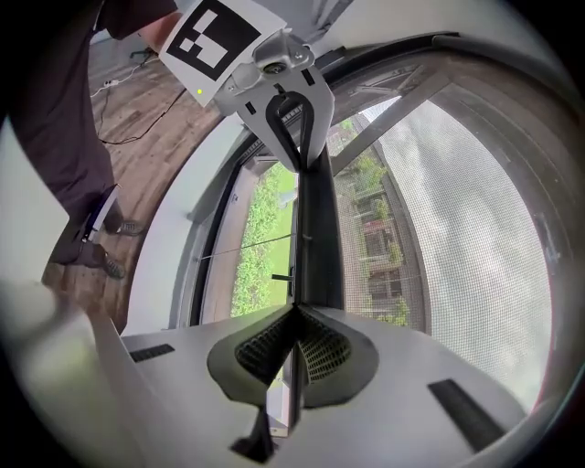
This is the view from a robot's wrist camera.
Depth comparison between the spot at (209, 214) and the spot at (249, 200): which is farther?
spot at (209, 214)
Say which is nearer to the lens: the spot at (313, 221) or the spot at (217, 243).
spot at (313, 221)
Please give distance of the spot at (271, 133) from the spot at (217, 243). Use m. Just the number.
0.331
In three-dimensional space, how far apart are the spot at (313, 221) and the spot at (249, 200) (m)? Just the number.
0.449
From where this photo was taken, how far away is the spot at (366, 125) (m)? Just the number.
0.336
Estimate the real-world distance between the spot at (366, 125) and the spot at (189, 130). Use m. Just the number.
1.855
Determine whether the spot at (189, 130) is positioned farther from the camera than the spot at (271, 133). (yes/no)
Yes
